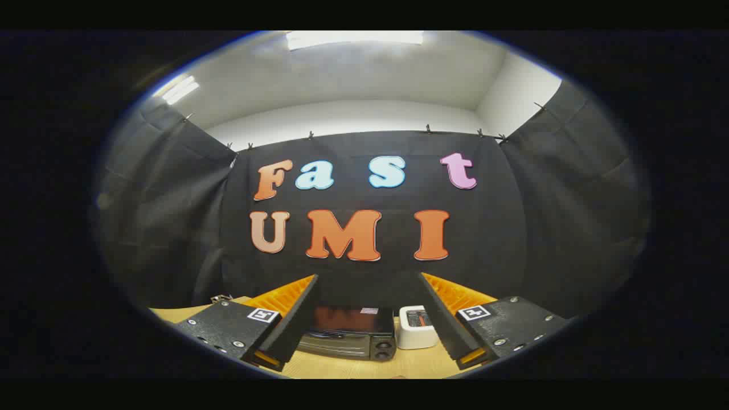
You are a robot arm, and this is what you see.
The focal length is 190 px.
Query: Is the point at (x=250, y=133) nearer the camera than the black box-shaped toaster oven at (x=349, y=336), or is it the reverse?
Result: The black box-shaped toaster oven at (x=349, y=336)
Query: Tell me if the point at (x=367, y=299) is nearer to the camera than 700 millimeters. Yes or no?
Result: No
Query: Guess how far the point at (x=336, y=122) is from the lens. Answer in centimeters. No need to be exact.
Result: Approx. 171 centimeters
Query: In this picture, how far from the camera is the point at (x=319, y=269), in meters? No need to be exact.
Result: Approx. 0.92 meters
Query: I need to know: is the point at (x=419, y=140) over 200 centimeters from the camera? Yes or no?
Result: No
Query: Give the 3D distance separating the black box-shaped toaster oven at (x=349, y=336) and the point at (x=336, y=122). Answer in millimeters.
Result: Approx. 1988 millimeters
